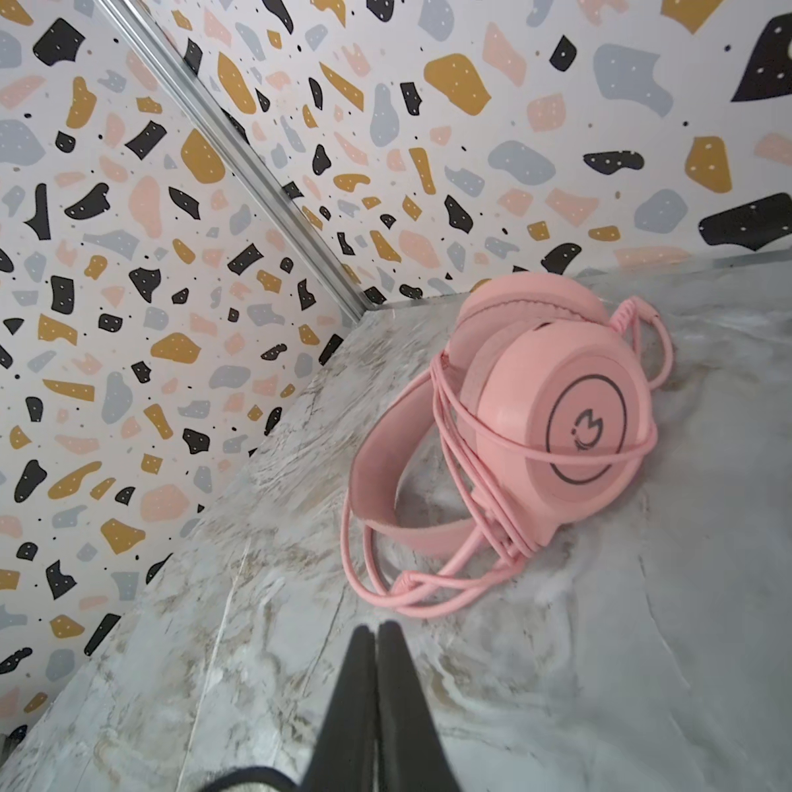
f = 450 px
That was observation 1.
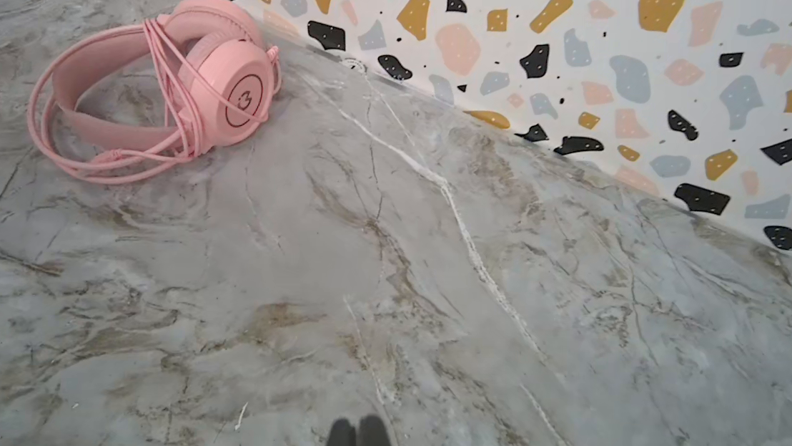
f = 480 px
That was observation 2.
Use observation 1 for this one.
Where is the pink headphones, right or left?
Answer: Right.
